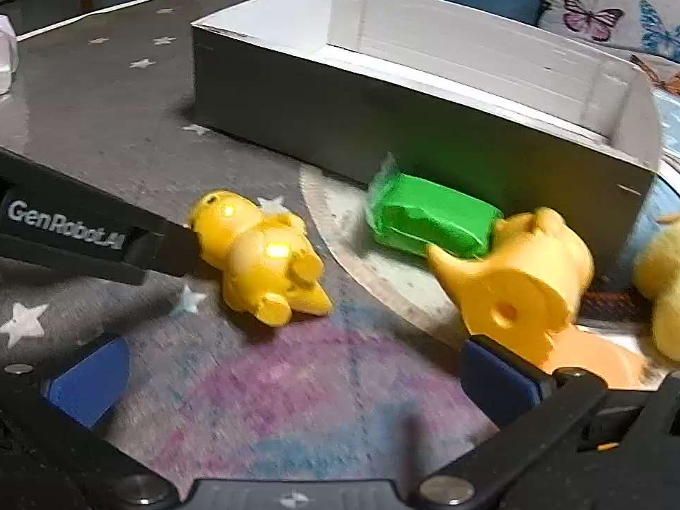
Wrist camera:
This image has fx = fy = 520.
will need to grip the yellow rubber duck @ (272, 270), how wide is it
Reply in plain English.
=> Maybe 0.035 metres.
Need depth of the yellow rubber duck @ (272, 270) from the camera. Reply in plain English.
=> It's 0.191 metres away.
